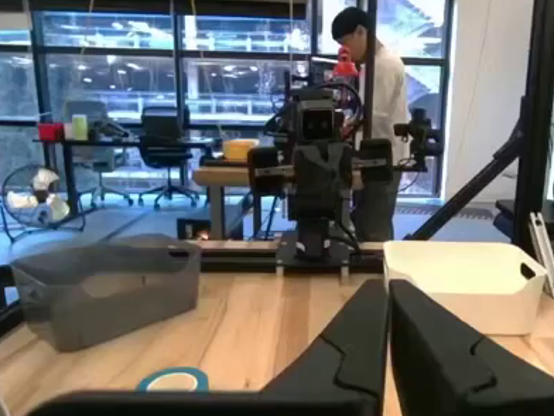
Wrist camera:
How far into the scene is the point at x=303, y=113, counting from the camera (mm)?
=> 618 mm
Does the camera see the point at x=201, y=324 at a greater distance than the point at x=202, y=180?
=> no
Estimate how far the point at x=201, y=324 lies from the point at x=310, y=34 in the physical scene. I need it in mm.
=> 4409 mm
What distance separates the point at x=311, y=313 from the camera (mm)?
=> 615 mm
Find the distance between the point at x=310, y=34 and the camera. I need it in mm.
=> 4564 mm
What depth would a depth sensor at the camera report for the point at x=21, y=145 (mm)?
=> 4891 mm
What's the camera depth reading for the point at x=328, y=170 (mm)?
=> 566 mm
